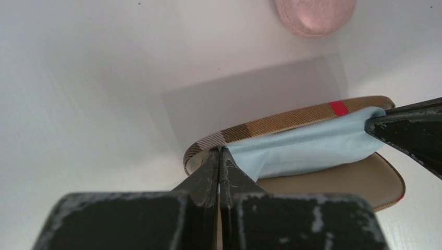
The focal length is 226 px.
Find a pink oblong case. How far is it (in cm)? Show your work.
Location: (316, 15)
Edge pixels: (280, 18), (349, 18)
Span in the image = 349 - 280 = 69 px
True span ~ 5.4 cm
Distance from the camera = focal length * true span / span in the image = 226 * 5.4 / 69 = 17.7 cm
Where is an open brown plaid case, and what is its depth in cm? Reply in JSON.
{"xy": [333, 180], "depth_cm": 17.5}
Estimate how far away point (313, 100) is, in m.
0.201
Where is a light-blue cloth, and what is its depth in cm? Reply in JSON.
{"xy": [308, 148], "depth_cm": 16.7}
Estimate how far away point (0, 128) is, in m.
0.163
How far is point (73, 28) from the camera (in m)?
0.166
